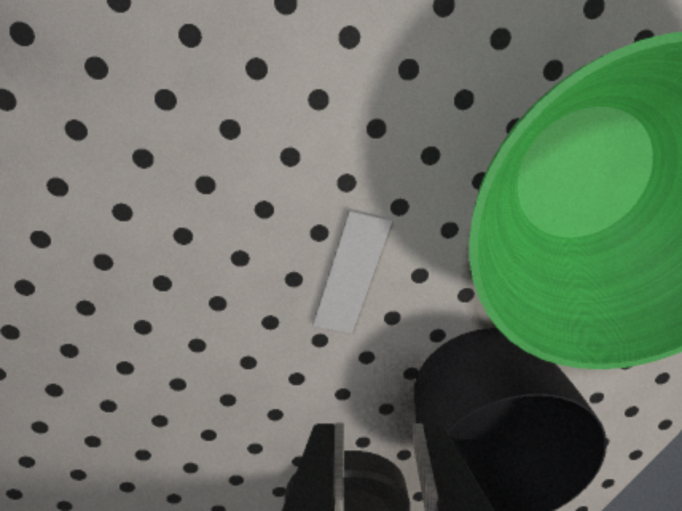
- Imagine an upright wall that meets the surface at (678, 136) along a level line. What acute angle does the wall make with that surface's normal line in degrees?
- 51 degrees
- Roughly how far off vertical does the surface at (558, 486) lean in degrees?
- 2 degrees
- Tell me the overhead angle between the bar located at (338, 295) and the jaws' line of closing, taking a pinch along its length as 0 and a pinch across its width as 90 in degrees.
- 75 degrees
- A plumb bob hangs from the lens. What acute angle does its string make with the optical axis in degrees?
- 29 degrees
